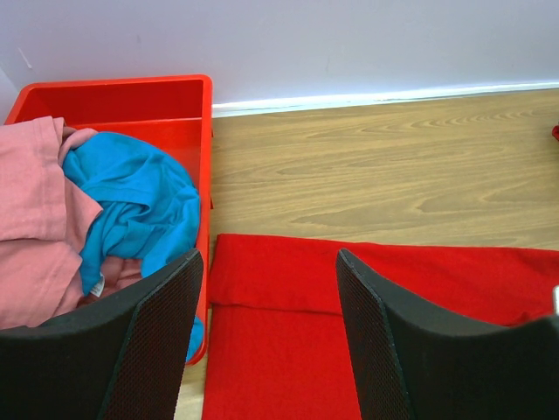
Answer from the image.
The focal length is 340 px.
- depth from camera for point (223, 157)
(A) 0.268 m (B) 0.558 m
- B
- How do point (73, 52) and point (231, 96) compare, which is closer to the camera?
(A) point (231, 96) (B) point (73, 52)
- B
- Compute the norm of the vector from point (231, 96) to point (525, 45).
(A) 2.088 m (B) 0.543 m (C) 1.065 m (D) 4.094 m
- B
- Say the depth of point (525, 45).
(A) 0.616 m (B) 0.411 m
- A
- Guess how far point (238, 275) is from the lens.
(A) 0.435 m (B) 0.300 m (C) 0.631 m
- A
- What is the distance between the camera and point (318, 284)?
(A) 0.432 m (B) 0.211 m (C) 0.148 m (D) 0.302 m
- A
